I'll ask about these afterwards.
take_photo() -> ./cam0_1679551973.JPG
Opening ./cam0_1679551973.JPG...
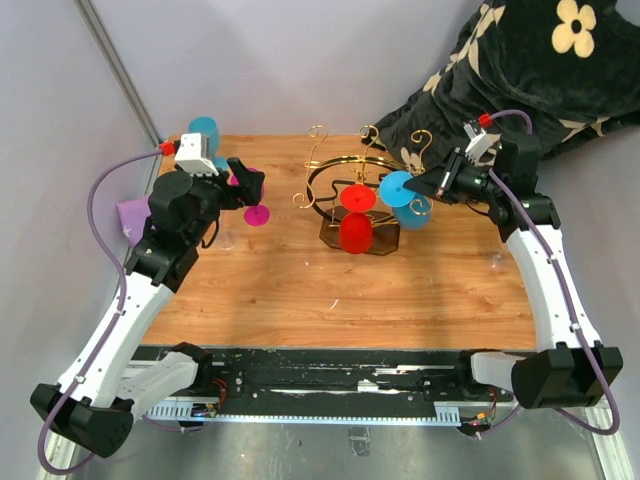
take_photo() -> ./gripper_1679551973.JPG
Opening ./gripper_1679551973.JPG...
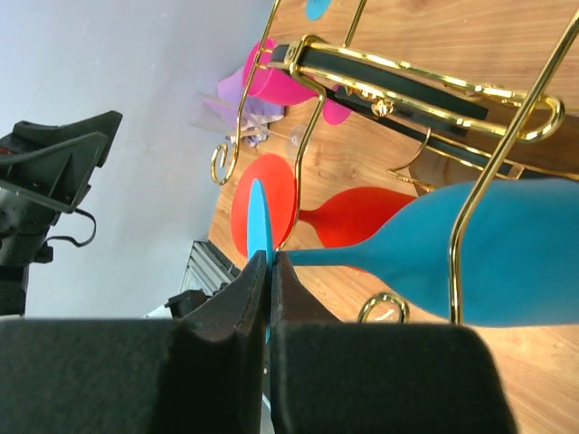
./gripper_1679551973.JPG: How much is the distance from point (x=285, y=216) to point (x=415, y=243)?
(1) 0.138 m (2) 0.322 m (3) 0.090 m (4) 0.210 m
(3)
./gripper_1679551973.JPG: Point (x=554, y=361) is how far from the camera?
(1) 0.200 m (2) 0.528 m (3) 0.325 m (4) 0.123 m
(3)
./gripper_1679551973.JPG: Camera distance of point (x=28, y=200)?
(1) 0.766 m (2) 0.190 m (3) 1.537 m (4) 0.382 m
(4)
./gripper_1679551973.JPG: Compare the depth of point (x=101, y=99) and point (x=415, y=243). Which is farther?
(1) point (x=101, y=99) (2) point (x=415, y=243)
(1)
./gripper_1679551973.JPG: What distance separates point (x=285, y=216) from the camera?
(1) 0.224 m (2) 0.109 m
(1)
